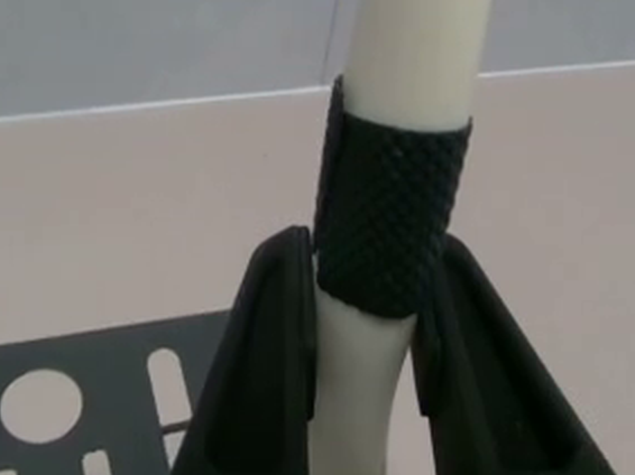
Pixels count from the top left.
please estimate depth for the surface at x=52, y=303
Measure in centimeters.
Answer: About 39.1 cm from the camera.
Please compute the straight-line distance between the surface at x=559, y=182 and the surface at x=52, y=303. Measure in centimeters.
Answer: approx 37.7 cm
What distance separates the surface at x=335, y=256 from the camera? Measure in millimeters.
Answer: Estimated at 95 mm.
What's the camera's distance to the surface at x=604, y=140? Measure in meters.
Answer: The camera is 0.622 m from the surface at x=604, y=140.
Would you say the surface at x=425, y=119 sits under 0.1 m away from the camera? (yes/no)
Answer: Yes
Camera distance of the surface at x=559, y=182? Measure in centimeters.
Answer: 56.1 cm.
